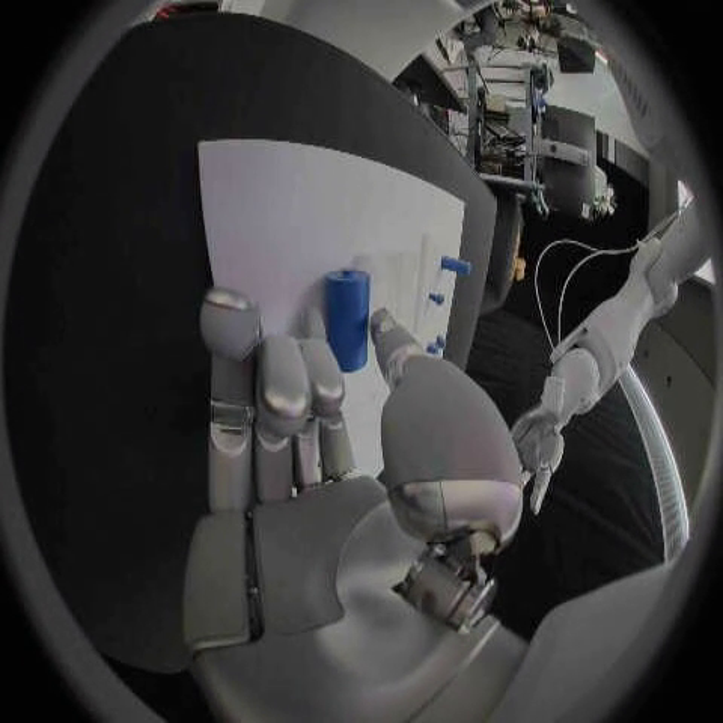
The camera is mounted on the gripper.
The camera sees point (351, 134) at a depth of 119 millimetres.
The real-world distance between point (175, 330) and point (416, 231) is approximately 240 millimetres.
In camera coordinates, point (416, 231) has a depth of 213 millimetres.
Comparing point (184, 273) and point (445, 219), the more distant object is point (445, 219).
